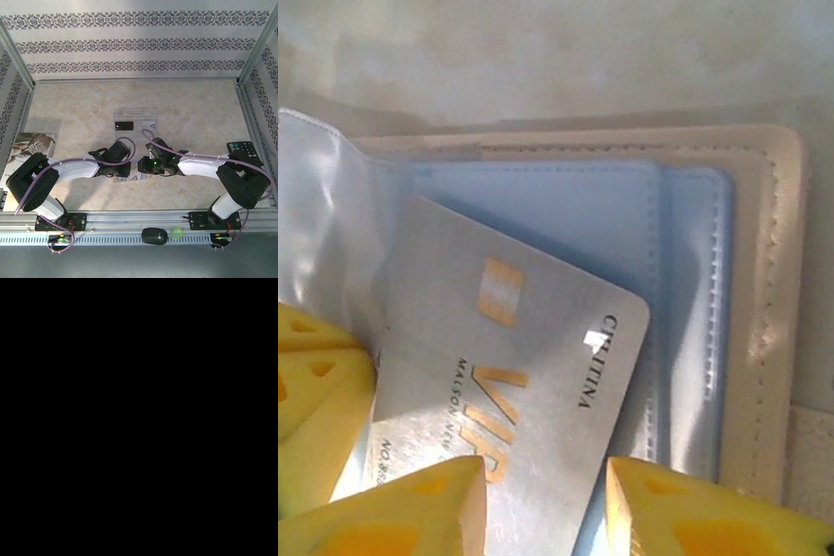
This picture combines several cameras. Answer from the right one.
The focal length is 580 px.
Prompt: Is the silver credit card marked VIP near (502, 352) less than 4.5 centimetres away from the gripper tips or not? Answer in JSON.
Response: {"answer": true}

